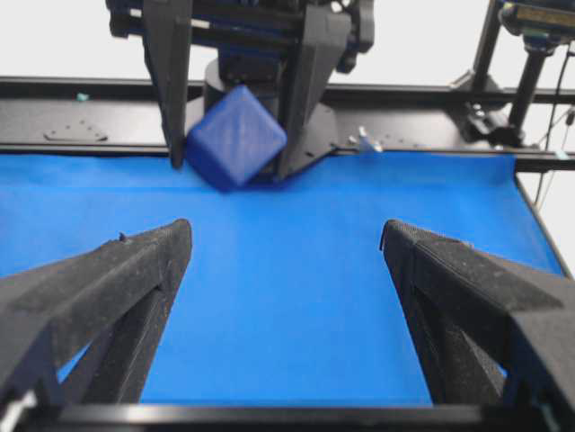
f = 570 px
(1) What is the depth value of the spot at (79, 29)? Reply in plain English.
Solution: The spot at (79, 29) appears at a camera distance of 88.5 centimetres.
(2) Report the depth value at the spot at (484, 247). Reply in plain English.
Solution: The camera sees the spot at (484, 247) at a depth of 58.6 centimetres.
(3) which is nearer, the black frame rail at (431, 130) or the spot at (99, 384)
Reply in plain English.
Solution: Of the two, the black frame rail at (431, 130) and the spot at (99, 384), the one nearest the camera is the spot at (99, 384).
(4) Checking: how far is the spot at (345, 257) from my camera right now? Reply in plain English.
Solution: In camera coordinates, the spot at (345, 257) has a depth of 56.7 centimetres.
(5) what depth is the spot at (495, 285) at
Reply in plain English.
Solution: The camera is separated from the spot at (495, 285) by 10.3 centimetres.
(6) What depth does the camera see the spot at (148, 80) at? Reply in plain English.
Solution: The distance from the camera to the spot at (148, 80) is 80.6 centimetres.
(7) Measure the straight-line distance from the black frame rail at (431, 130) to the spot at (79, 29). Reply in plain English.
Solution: Straight-line distance, the black frame rail at (431, 130) to the spot at (79, 29): 55.6 centimetres.
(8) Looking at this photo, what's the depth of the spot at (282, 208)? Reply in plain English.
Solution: The spot at (282, 208) is at a depth of 62.0 centimetres.
